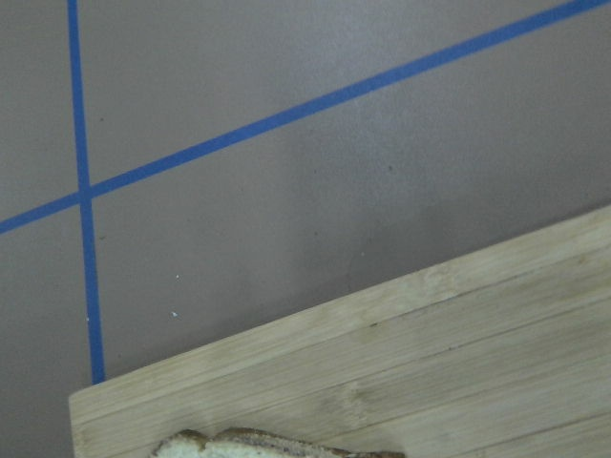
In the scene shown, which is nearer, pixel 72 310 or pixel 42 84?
pixel 72 310

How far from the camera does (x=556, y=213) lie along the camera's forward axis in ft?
0.769

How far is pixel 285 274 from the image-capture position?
10.60 inches

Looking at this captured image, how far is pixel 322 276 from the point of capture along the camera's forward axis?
0.262 meters

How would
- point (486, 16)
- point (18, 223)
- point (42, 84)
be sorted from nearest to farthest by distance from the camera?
point (486, 16), point (18, 223), point (42, 84)

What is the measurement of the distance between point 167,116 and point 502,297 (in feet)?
0.831

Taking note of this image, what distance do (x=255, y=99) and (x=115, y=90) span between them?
12.1cm

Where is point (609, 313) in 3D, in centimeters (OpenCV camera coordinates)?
(14.0, 4.0, 20.2)

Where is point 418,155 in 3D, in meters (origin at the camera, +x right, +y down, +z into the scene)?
(0.067, -0.043, 0.263)

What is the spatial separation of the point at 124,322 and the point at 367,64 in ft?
0.766

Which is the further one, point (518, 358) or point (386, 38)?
point (386, 38)

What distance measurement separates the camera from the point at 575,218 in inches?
8.47

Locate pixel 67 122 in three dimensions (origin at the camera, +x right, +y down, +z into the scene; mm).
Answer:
(-190, -84, 351)

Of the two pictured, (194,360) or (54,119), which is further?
(54,119)

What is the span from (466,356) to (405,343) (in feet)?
0.096

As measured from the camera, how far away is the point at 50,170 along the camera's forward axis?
1.129ft

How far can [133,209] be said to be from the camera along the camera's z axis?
31.3cm

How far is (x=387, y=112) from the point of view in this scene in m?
0.275

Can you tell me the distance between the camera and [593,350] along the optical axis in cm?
20.0

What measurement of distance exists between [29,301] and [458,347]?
11.62 inches

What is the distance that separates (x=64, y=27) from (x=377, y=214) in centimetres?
32.2

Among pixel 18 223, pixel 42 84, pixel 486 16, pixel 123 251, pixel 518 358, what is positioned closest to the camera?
pixel 518 358

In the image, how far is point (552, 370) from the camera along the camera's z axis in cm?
20.3
